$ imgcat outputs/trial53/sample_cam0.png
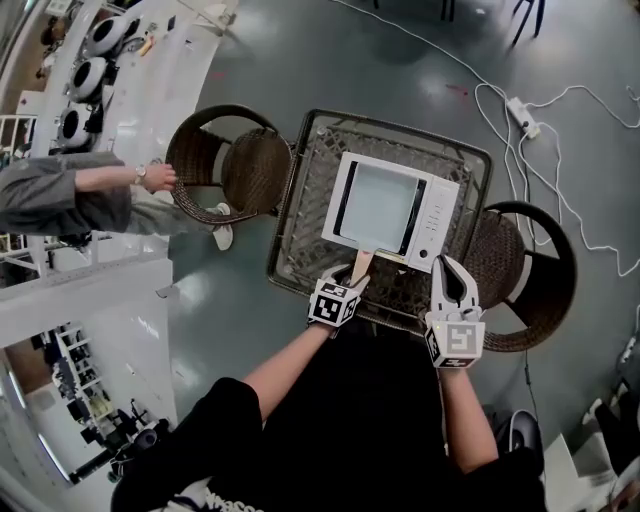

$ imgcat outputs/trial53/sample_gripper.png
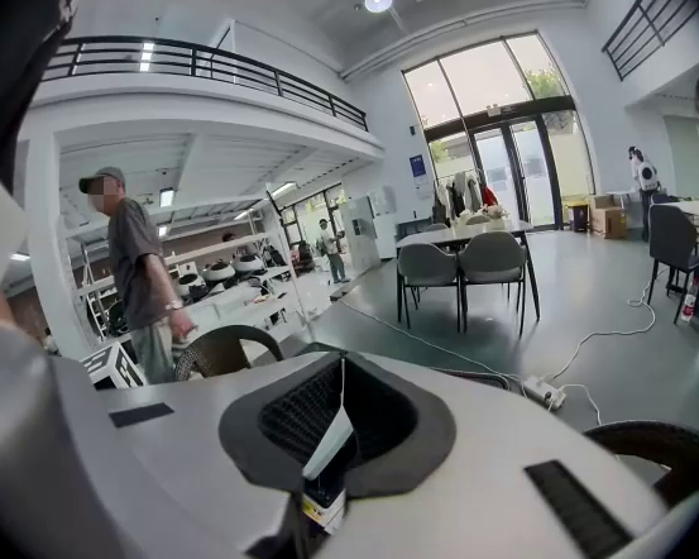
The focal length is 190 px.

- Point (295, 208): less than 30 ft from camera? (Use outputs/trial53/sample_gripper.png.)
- Yes
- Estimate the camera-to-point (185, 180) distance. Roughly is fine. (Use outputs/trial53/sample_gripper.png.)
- 7 ft
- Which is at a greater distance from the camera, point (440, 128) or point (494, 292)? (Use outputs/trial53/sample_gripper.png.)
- Point (440, 128)
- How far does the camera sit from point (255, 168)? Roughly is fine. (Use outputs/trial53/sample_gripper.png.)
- 11 ft
